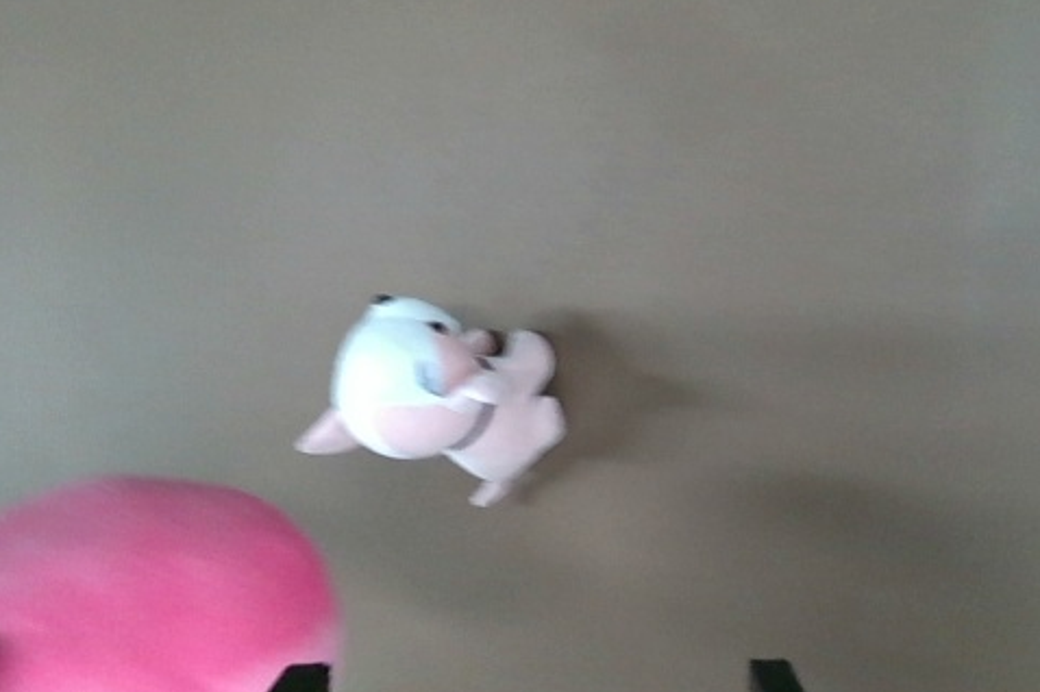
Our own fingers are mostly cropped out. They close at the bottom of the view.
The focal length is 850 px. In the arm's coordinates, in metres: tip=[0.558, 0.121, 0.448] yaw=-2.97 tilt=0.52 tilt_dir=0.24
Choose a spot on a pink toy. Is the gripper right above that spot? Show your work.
Pink toy: at (423, 388)
Where the gripper would land: (911, 378)
Offset right in the image ~ -0.282 m
Offset up in the image ~ -0.004 m
Image right, in the arm's axes = (cos(yaw), sin(yaw)) = (cos(-2.97), sin(-2.97)) = (-0.985, -0.171)
Image up, in the arm's axes = (-sin(yaw), cos(yaw)) = (0.171, -0.985)
Move = offset right * image right + offset up * image up = -0.282 * (-0.985, -0.171) + (-0.004) * (0.171, -0.985) = (0.277, 0.052) m
Target = tip + move = (0.558, 0.121) + (0.277, 0.052) = (0.835, 0.173) m
Length of the move = sqrt(0.277**2 + 0.052**2) = 0.282 m
Lined up (within 0.02 m)? 0.282 >= 0.02, so no
